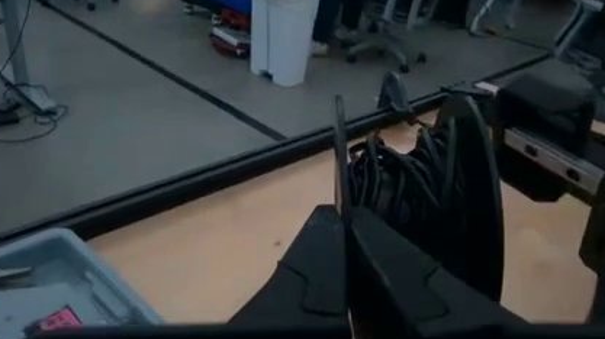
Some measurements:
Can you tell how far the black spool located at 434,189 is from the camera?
14.3 cm

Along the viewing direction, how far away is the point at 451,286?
7.0 cm

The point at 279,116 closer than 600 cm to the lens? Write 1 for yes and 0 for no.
1

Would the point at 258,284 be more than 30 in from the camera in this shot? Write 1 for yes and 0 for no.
0

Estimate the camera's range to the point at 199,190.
42.7 cm

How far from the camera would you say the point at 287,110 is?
263.0 cm

